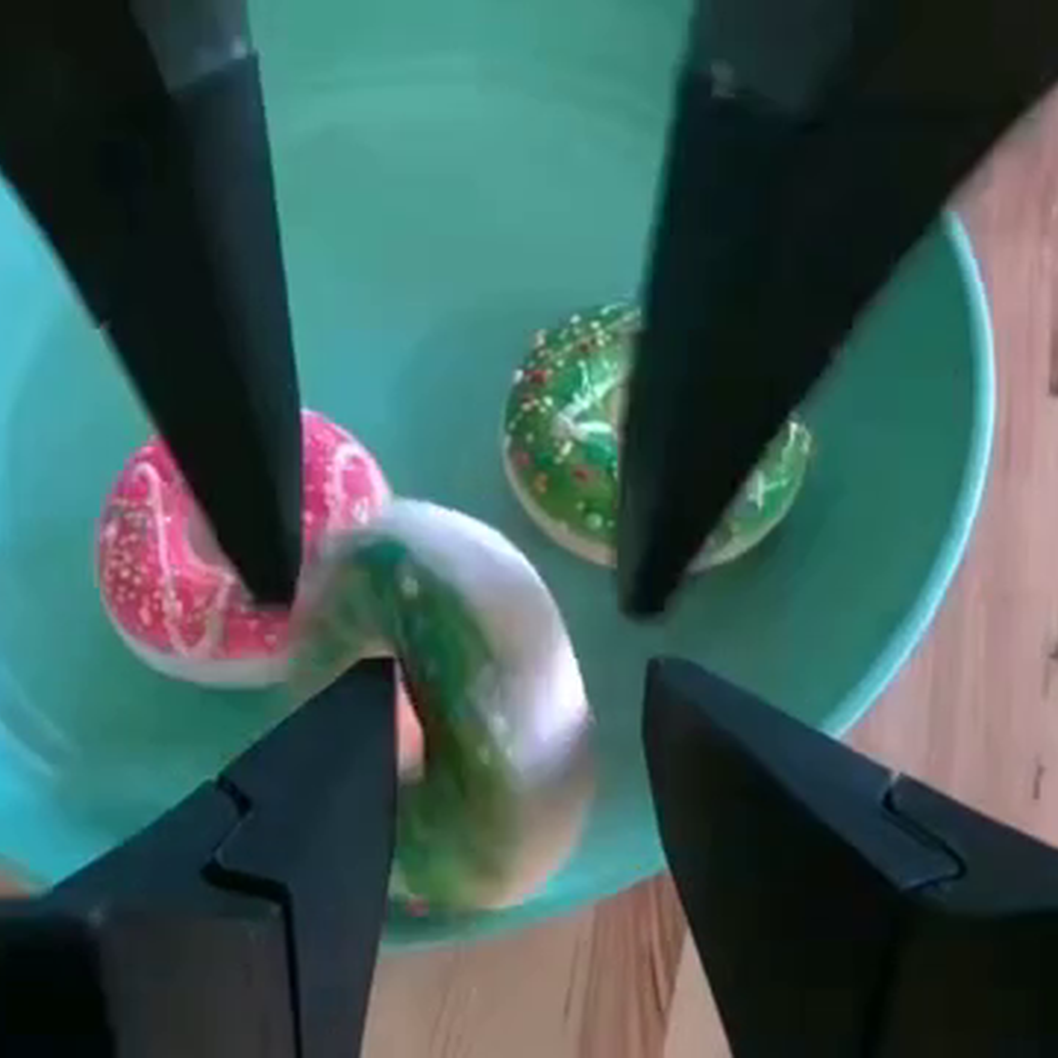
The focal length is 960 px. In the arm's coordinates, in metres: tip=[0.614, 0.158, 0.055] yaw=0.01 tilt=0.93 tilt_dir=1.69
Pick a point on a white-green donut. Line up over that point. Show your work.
White-green donut: at (445, 700)
Spot straight below the gripper: (537, 696)
Error right in the picture ~ -0.010 m
Error up in the picture ~ -0.002 m
Picture right, in the arm's axes = (cos(yaw), sin(yaw)) = (cos(0.01), sin(0.01)) = (1.000, 0.010)
Picture up, in the arm's axes = (-sin(yaw), cos(yaw)) = (-0.010, 1.000)
Move = error right * picture right + error up * picture up = -0.010 * (1.000, 0.010) + (-0.002) * (-0.010, 1.000) = (-0.010, -0.002) m
Goal = tip + move = (0.614, 0.158) + (-0.010, -0.002) = (0.604, 0.156) m
Distance to move = sqrt((-0.010)**2 + (-0.002)**2) = 0.010 m
Lined up before moving (within 0.02 m)? 0.010 < 0.02, so yes
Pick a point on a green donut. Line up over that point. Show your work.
Green donut: at (580, 421)
Spot straight below the gripper: (537, 696)
Error right in the picture ~ 0.009 m
Error up in the picture ~ 0.052 m
Picture right, in the arm's axes = (cos(yaw), sin(yaw)) = (cos(0.01), sin(0.01)) = (1.000, 0.010)
Picture up, in the arm's axes = (-sin(yaw), cos(yaw)) = (-0.010, 1.000)
Move = error right * picture right + error up * picture up = 0.009 * (1.000, 0.010) + 0.052 * (-0.010, 1.000) = (0.008, 0.052) m
Goal = tip + move = (0.614, 0.158) + (0.008, 0.052) = (0.622, 0.210) m
Distance to move = sqrt(0.008**2 + 0.052**2) = 0.053 m
Lined up before moving (within 0.02 m)? 0.053 >= 0.02, so no
